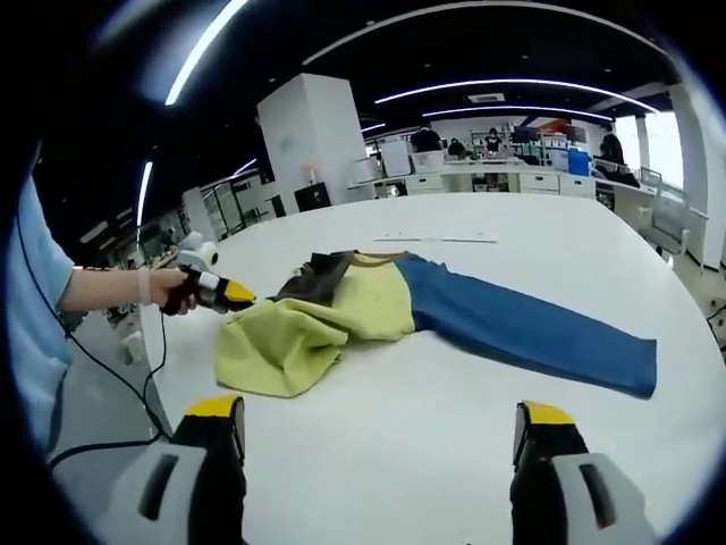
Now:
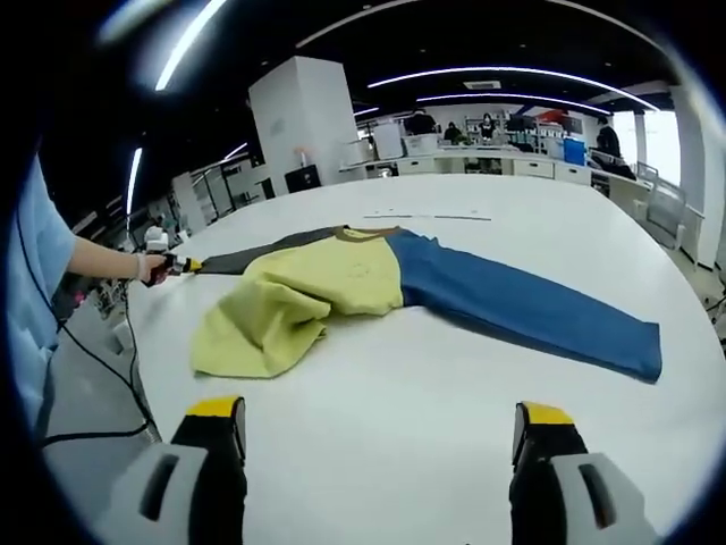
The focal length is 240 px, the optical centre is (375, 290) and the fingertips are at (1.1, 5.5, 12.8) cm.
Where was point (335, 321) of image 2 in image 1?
[351, 346]
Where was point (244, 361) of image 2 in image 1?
[265, 380]
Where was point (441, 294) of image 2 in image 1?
[450, 319]
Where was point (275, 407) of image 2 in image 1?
[292, 423]
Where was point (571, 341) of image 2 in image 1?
[569, 361]
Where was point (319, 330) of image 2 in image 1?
[335, 355]
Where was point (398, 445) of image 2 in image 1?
[407, 457]
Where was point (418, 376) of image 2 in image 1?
[427, 396]
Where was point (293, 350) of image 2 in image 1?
[311, 372]
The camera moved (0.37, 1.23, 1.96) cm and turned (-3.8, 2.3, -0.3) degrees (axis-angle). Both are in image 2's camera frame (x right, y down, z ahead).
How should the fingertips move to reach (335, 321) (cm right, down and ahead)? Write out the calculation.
Match in image 1: (351, 346)
Lens distortion: small
Without the rotation = (351, 346) rotated by (3.8, -2.3, 0.3) degrees = (341, 330)
Parallax in y = 330 - 321 = 9 px, too small to triangulate
Depth ~ 25.4 cm
Right of the camera = (x - centre x) * depth / focal length = (335 - 375) * 25.4 / 240 = -4.2 cm
Down from the camera = (y - centre y) * depth / focal length = (321 - 290) * 25.4 / 240 = 3.3 cm
From the fingertips = (right, down, depth) - fingertips = (-4.2, 3.3, 25.4) - (1.1, 5.5, 12.8) = (-5.3, -2.2, 12.6) cm
Between the fingers? no
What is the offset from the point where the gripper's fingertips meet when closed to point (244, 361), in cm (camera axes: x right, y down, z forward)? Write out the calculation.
Match in image 1: (265, 380)
Lens distortion: too large to triangulate
Depth ~ 21.7 cm
Right of the camera ~ -13.8 cm
Down from the camera ~ 7.5 cm
From the fingertips = (right, down, depth) - fingertips = (-13.8, 7.5, 21.7) - (1.1, 5.5, 12.8) = (-14.9, 2.0, 8.9) cm
Between the fingers? no
